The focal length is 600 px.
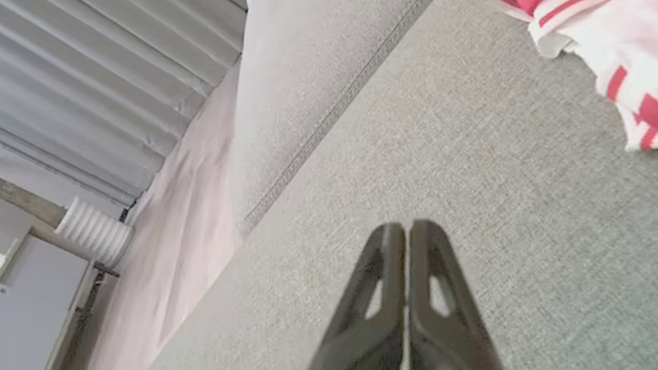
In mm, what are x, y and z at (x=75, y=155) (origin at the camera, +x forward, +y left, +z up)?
(4019, 1606, 187)

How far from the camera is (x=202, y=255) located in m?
2.065

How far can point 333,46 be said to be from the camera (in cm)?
63.4

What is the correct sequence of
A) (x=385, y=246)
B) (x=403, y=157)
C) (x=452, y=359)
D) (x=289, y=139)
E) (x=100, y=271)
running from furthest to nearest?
(x=100, y=271)
(x=289, y=139)
(x=403, y=157)
(x=385, y=246)
(x=452, y=359)

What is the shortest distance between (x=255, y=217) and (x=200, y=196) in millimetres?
1960

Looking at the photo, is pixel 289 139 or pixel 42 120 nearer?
pixel 289 139

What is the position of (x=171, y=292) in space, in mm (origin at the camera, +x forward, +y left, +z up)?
(2166, 548, -377)

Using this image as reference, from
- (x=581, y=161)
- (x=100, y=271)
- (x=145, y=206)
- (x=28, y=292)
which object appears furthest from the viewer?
(x=145, y=206)

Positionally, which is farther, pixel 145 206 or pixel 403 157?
pixel 145 206

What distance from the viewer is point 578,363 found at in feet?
0.504

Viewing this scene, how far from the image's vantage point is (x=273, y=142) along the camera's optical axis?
2.173 ft

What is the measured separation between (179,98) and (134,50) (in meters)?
0.381

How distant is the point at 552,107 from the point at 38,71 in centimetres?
404.4

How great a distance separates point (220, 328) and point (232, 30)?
3522 mm

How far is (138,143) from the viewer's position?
402.3 cm

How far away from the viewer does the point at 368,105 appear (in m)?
0.388

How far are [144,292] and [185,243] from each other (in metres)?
0.305

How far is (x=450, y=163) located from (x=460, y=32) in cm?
10.4

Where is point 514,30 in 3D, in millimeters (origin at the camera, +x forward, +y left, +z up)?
(267, -85, 71)

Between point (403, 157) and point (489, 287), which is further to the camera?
point (403, 157)

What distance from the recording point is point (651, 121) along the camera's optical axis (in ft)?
0.508

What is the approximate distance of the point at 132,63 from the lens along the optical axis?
3794mm

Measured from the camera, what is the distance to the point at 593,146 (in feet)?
0.612
